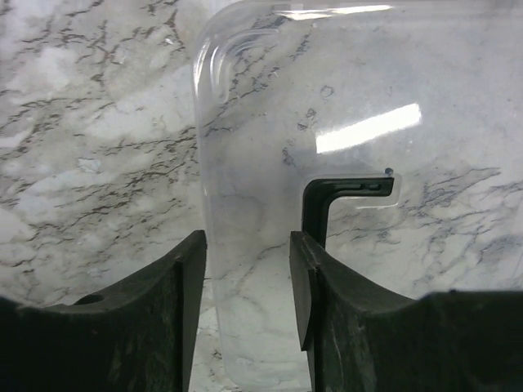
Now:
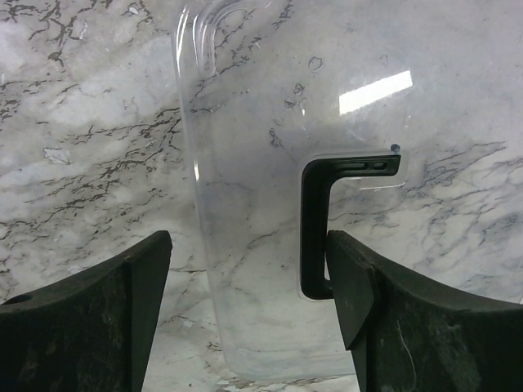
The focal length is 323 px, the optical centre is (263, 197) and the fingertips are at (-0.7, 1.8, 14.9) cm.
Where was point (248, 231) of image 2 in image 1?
[258, 242]
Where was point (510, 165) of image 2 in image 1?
[505, 189]
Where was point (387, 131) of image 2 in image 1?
[390, 155]
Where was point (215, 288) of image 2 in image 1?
[223, 296]
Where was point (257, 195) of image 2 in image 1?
[269, 209]
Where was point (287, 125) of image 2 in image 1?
[298, 145]
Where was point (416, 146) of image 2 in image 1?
[417, 169]
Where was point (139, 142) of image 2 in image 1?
[164, 156]
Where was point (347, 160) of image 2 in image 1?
[345, 181]
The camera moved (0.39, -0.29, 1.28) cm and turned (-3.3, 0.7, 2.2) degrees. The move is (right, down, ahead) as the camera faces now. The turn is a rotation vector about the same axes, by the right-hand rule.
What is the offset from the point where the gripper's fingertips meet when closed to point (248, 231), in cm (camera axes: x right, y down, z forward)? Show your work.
Match in image 1: (258, 242)
Lens distortion: small
With the camera's turn undone = (258, 242) rotated by (3.3, -0.7, -2.2) degrees = (255, 223)
Parallax in y = 223 − 231 = -8 px, too small to triangulate
Estimated depth ≈ 17.0 cm
Right of the camera = (x − centre x) × depth / focal length = (248 − 263) × 17.0 / 323 = -0.8 cm
Down from the camera = (y − centre y) × depth / focal length = (231 − 197) × 17.0 / 323 = 1.8 cm
Offset = (right, down, depth) − fingertips = (-0.8, 1.8, 17.0) − (-0.7, 1.8, 14.9) = (-0.1, 0.0, 2.1) cm
Between the fingers? maybe
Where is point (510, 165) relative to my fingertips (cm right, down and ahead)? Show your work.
Match in image 1: (505, 189)
Lens distortion: small
With the camera's turn undone = (505, 189) rotated by (3.3, -0.7, -2.2) degrees = (499, 161)
Parallax in x = 499 − 510 = -11 px
Pixels from centre = 499 − 263 = 236 px
Depth = (focal length × move right − pixels from centre × move ahead) / parallax = (323 × 0.39 − 236 × 1.28) / (-11) = (125.97 − 302.08) / (-11) = -176.11 / (-11) = 16.0 cm
Right of the camera ≈ 12.4 cm
Down from the camera ≈ -1.6 cm
Offset = (right, down, depth) − fingertips = (12.4, -1.6, 16.0) − (-0.7, 1.8, 14.9) = (13.1, -3.4, 1.1) cm
Between the fingers? no
